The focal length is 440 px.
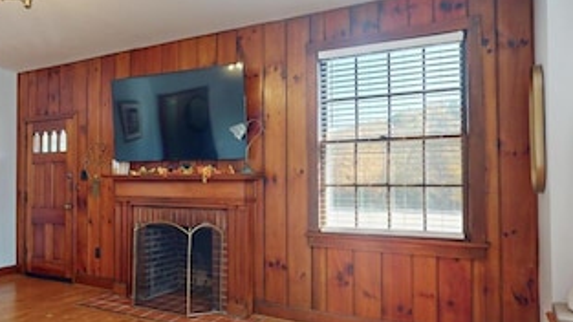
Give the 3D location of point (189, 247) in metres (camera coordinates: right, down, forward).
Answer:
(-0.91, 0.80, 3.89)

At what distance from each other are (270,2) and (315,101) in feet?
2.91

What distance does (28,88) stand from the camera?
540 cm

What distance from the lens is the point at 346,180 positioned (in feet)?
12.1

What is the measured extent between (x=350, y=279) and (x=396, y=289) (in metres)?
0.36

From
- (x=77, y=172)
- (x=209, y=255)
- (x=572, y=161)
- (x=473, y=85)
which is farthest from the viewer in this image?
(x=77, y=172)

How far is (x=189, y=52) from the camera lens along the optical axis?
14.3ft

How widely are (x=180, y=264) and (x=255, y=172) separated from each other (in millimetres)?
1439

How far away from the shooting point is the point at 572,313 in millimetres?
2371

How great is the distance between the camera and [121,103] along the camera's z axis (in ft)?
14.7

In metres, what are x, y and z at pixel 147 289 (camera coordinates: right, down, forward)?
(-1.39, 1.28, 4.15)

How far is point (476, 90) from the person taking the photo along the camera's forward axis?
3.30 m

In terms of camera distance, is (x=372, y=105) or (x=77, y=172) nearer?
(x=372, y=105)

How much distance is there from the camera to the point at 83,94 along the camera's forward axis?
5003 millimetres

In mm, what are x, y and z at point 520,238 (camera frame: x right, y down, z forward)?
(1560, 534, 3171)

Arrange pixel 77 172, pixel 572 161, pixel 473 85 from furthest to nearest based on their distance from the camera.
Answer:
1. pixel 77 172
2. pixel 473 85
3. pixel 572 161

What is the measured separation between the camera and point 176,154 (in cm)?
425

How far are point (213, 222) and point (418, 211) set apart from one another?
173cm

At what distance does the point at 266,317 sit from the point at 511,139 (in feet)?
7.79

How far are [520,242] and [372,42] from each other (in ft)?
5.90

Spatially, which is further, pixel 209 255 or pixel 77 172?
pixel 77 172

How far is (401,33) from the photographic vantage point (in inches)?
138

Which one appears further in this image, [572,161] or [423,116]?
[423,116]
